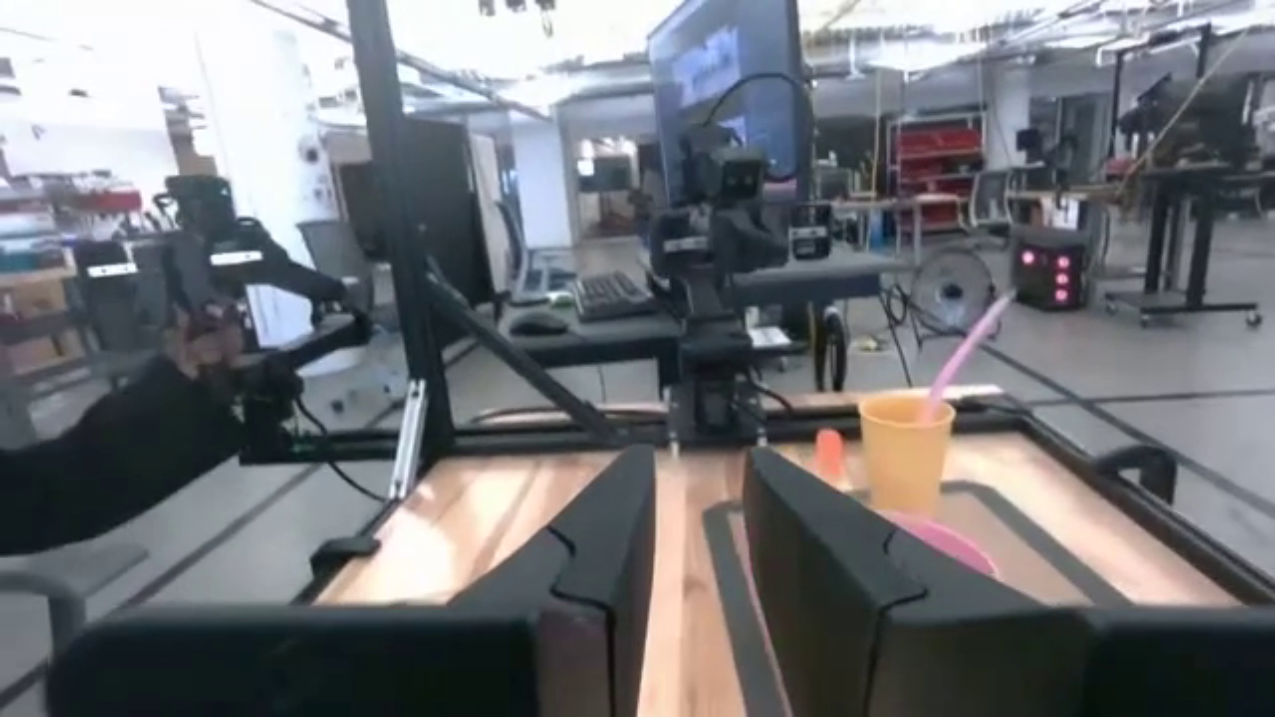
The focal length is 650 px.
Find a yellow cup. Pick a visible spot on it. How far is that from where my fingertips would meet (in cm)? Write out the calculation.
Where the fingertips would meet: pixel (702, 473), depth ≈ 10.9 cm
Yellow cup: pixel (905, 445), depth ≈ 56.0 cm
Ahead = object depth − fingertip depth = 56.0 − 10.9 = 45.1 cm
Right of the fingertips ≈ 22.1 cm
Down from the fingertips ≈ 5.3 cm
Distance = √(ahead² + right² + down²) = √(45.1² + 22.1² + 5.3²) = 50.5 cm
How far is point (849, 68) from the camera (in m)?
5.180
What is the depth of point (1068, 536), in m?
0.555
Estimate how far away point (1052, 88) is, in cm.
512.2
